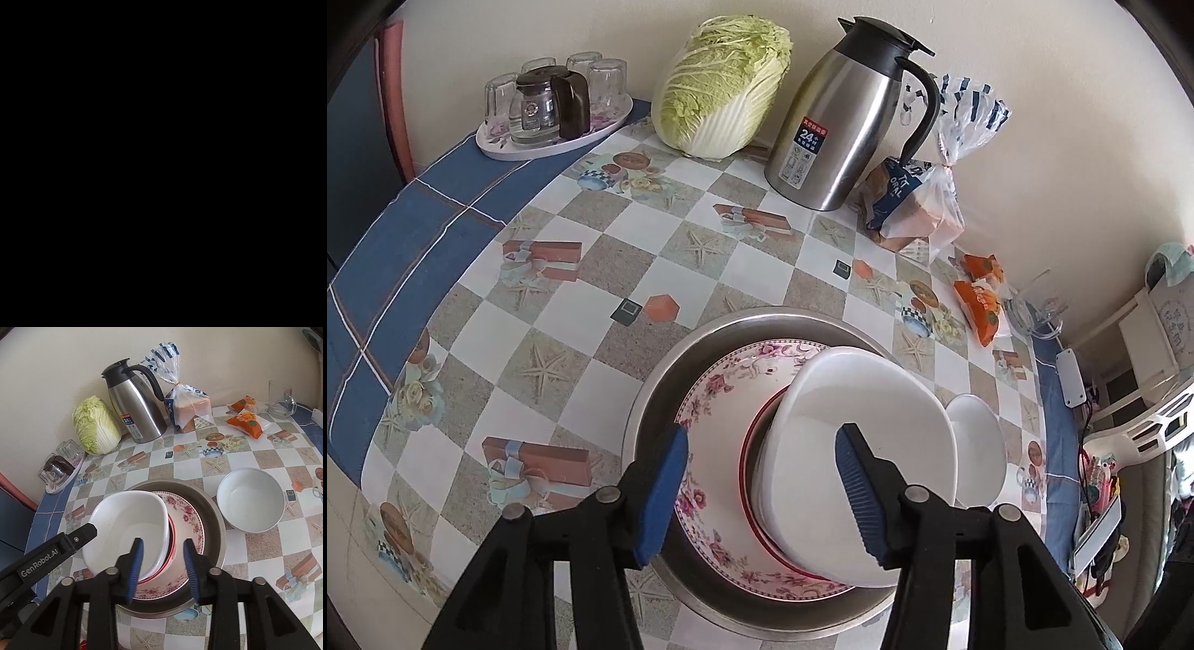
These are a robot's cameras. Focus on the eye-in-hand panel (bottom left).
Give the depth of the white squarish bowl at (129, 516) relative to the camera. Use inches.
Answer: 8.5 inches.
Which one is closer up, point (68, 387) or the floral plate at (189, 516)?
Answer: The floral plate at (189, 516).
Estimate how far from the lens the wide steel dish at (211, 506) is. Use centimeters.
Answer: 21.3 centimeters.
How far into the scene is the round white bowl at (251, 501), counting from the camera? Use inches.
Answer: 9.2 inches.
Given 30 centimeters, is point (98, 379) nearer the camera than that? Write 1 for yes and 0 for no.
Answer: 0
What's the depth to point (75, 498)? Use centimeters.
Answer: 45.5 centimeters.
